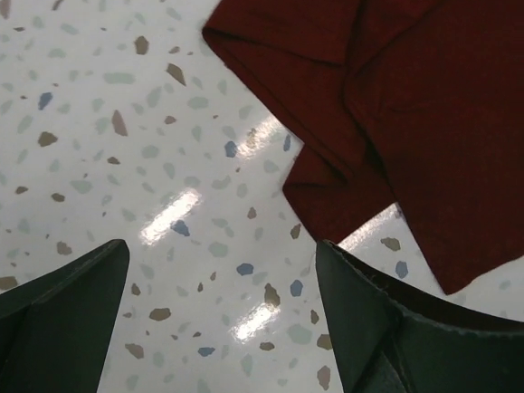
range to the maroon cloth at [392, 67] from gripper tips - 27 cm
